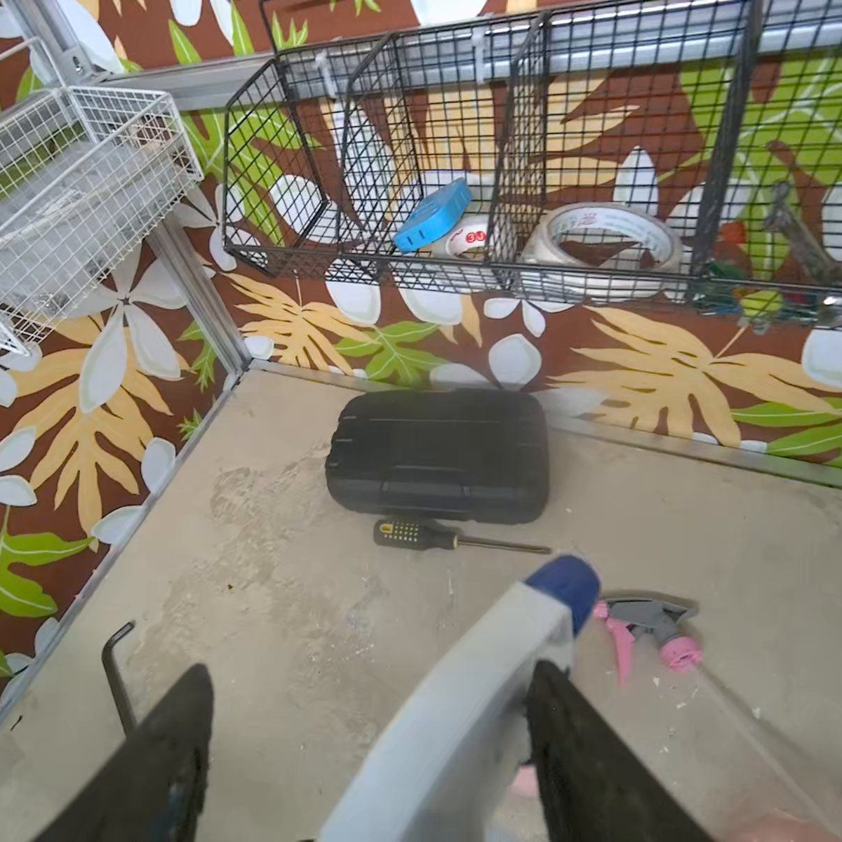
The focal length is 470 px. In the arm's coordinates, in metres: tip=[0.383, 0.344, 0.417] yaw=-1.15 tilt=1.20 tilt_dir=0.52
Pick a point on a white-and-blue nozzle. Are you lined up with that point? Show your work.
White-and-blue nozzle: pixel (483, 693)
Where the gripper would land if lowered vertically: (482, 829)
Error right in the image ≈ 0.023 m
Error up in the image ≈ -0.005 m, after correcting for the viewing angle (in raw pixels, the point is above the landing spot)
Image right, in the arm's axes = (cos(yaw), sin(yaw)) = (cos(-1.15), sin(-1.15)) = (0.408, -0.913)
Image up, in the arm's axes = (-sin(yaw), cos(yaw)) = (0.913, 0.408)
Move = error right × image right + error up × image up = 0.023 × (0.408, -0.913) + (-0.005) × (0.913, 0.408) = (0.005, -0.023) m
New position = tip + move = (0.383, 0.344) + (0.005, -0.023) = (0.388, 0.321) m
Length of the move = √(0.005² + (-0.023)²) = 0.024 m
Lined up (within 0.02 m)? 0.024 ≥ 0.02, so no
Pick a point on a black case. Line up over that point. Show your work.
Black case: pixel (435, 456)
Where the gripper would land if lowered vertically: (482, 829)
Error right in the image ≈ -0.002 m
Error up in the image ≈ 0.298 m
Image right, in the arm's axes = (cos(yaw), sin(yaw)) = (cos(-1.15), sin(-1.15)) = (0.408, -0.913)
Image up, in the arm's axes = (-sin(yaw), cos(yaw)) = (0.913, 0.408)
Move = error right × image right + error up × image up = -0.002 × (0.408, -0.913) + 0.298 × (0.913, 0.408) = (0.271, 0.123) m
New position = tip + move = (0.383, 0.344) + (0.271, 0.123) = (0.654, 0.467) m
Length of the move = √(0.271² + 0.123²) = 0.298 m
Lined up already (within 0.02 m)? 0.298 ≥ 0.02, so no
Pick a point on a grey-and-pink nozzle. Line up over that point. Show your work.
Grey-and-pink nozzle: pixel (647, 617)
Where the gripper would land if lowered vertically: (482, 829)
Error right in the image ≈ 0.171 m
Error up in the image ≈ 0.140 m
Image right, in the arm's axes = (cos(yaw), sin(yaw)) = (cos(-1.15), sin(-1.15)) = (0.408, -0.913)
Image up, in the arm's axes = (-sin(yaw), cos(yaw)) = (0.913, 0.408)
Move = error right × image right + error up × image up = 0.171 × (0.408, -0.913) + 0.140 × (0.913, 0.408) = (0.198, -0.099) m
New position = tip + move = (0.383, 0.344) + (0.198, -0.099) = (0.581, 0.245) m
Length of the move = √(0.198² + (-0.099)²) = 0.221 m
Lined up already (within 0.02 m)? 0.221 ≥ 0.02, so no
